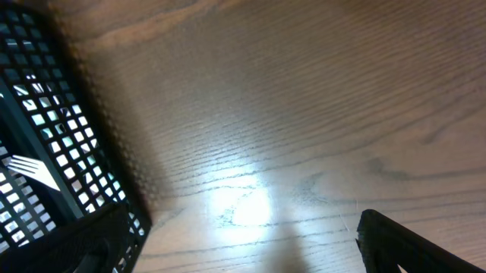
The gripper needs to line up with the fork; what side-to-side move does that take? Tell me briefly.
Looks like 231 millimetres left.
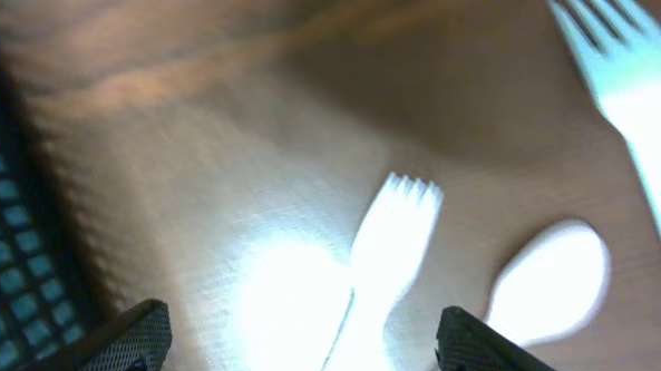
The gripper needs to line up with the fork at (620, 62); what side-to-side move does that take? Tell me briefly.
Looks like 112 millimetres right.
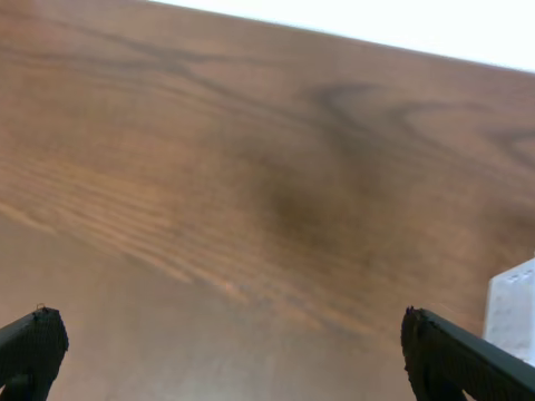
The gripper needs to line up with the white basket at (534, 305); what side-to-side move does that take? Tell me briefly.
Looks like 215 millimetres right.
